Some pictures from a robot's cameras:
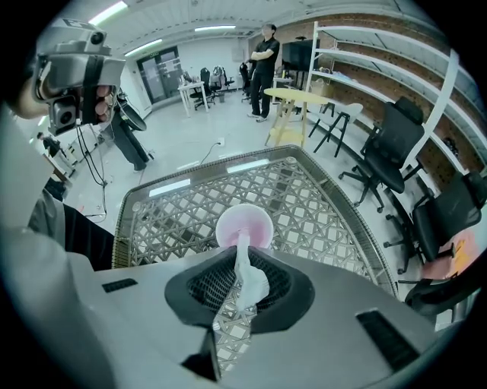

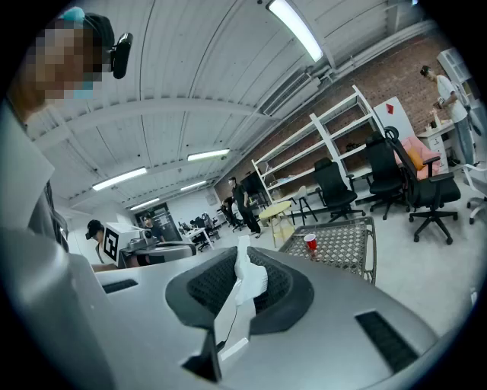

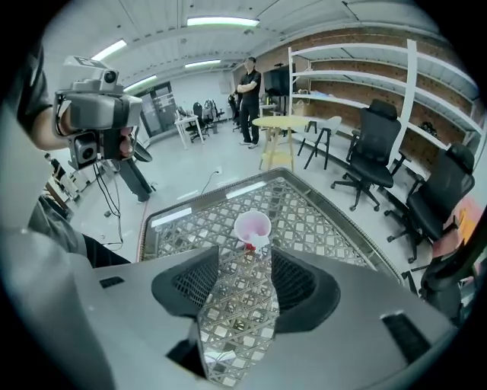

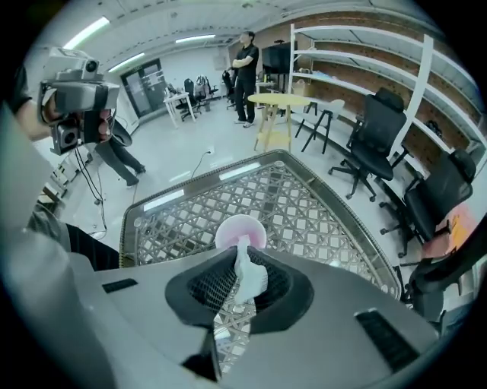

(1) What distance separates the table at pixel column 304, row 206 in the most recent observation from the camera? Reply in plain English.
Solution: It's about 29.0 cm away.
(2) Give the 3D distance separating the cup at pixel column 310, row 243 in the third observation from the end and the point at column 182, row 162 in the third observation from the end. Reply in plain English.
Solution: I get 380.9 cm.
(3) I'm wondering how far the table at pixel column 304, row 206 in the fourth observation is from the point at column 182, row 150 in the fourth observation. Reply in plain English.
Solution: About 212.3 cm apart.
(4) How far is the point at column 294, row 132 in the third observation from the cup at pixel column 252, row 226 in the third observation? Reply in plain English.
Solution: Roughly 327.1 cm in a straight line.
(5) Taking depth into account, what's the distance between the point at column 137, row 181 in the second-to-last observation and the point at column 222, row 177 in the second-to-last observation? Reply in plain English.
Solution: 134.1 cm or so.
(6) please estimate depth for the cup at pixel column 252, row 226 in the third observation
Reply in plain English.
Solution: I'd estimate 26.0 cm.
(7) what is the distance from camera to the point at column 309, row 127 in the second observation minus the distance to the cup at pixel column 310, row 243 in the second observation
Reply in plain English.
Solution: Roughly 141.6 cm farther from the camera.
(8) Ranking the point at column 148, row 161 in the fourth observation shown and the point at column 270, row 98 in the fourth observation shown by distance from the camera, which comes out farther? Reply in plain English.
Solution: The point at column 148, row 161 in the fourth observation shown.
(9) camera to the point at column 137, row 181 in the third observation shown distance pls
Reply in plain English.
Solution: Roughly 136.2 cm.
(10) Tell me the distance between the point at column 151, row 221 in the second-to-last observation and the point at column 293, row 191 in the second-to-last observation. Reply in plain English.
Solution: Close to 54.9 cm.
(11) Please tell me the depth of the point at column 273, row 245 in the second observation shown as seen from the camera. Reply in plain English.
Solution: That's 217.0 cm.
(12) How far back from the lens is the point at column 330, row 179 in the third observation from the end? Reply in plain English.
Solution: It's 183.7 cm away.
